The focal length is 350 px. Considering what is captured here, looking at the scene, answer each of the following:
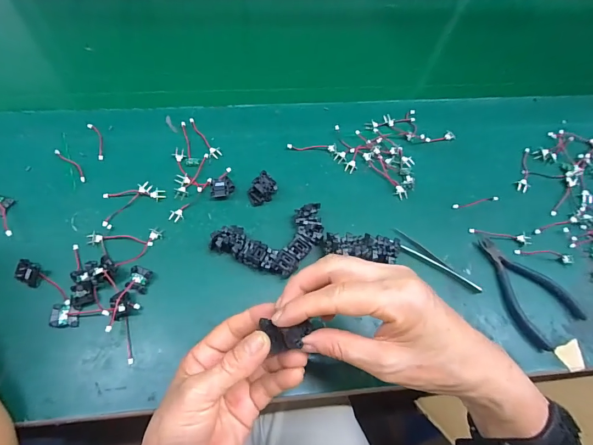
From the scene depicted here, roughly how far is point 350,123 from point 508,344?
11.71 inches

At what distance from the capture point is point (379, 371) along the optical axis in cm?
22.5

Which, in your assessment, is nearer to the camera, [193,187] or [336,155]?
[193,187]

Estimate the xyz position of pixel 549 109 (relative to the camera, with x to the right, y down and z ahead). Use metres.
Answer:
(0.357, -0.161, 0.524)

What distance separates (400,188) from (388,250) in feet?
0.30

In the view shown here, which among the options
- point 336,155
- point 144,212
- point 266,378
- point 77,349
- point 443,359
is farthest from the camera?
point 336,155

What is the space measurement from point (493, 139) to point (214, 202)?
1.247ft

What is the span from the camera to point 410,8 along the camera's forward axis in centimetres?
147.4

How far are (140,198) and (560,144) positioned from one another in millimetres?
526

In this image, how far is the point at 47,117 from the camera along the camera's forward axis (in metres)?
0.41

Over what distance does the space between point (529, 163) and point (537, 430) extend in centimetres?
34.0

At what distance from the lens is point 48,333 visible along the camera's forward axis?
306 millimetres

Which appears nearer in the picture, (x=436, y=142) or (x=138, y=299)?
(x=138, y=299)

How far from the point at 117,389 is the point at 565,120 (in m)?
0.64

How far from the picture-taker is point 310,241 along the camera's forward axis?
358 mm

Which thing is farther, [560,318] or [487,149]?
[487,149]

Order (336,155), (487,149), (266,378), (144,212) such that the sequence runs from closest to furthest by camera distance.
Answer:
(266,378) < (144,212) < (336,155) < (487,149)

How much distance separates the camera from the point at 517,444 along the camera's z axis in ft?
0.78

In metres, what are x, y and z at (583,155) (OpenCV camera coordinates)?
(0.366, -0.086, 0.477)

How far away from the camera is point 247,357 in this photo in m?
0.23

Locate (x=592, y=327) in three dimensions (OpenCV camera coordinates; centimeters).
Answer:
(30.0, 10.7, 38.1)

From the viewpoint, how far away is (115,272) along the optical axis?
0.33m

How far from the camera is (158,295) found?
0.34m
